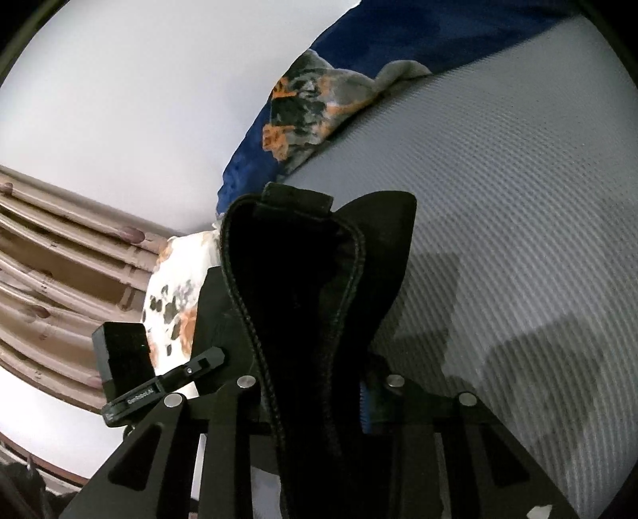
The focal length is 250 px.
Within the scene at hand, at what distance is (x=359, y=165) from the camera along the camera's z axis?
0.274 metres

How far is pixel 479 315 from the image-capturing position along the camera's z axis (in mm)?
129

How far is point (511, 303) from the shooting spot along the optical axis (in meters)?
0.112

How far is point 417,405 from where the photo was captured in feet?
0.213

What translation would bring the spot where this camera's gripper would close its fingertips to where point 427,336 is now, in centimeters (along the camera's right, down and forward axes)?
(7.6, 1.1, 2.6)

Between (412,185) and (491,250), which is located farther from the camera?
(412,185)

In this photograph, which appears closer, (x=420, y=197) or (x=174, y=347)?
(x=420, y=197)

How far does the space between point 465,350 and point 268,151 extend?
0.406 metres

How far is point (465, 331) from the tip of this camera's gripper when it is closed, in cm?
9.4

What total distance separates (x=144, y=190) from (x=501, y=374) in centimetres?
99.8

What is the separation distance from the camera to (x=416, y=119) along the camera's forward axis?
210 millimetres

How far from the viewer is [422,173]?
19.3 centimetres

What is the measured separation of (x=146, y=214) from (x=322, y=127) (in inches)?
36.74

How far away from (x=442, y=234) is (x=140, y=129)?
0.686 m

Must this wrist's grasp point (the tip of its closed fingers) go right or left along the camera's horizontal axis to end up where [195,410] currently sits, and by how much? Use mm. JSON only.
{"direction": "left", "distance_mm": 42}

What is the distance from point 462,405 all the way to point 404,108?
0.962ft

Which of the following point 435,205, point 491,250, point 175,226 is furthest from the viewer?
point 175,226

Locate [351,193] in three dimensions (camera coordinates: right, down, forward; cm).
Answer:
(3.9, -8.8, 27.1)

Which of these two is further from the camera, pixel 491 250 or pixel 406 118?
pixel 406 118

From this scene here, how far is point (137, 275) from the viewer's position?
0.878 metres

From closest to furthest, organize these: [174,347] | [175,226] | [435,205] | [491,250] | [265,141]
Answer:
[491,250], [435,205], [265,141], [174,347], [175,226]

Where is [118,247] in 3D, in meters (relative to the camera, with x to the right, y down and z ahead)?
(-0.886, -0.099, 0.823)

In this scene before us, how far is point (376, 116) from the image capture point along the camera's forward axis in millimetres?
273

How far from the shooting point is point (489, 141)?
139 millimetres

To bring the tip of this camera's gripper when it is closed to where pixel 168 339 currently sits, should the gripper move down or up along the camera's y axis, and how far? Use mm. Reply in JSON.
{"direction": "down", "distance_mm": 190}

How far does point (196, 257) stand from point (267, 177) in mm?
418

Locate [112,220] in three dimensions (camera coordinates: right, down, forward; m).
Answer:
(-0.924, -0.219, 0.802)
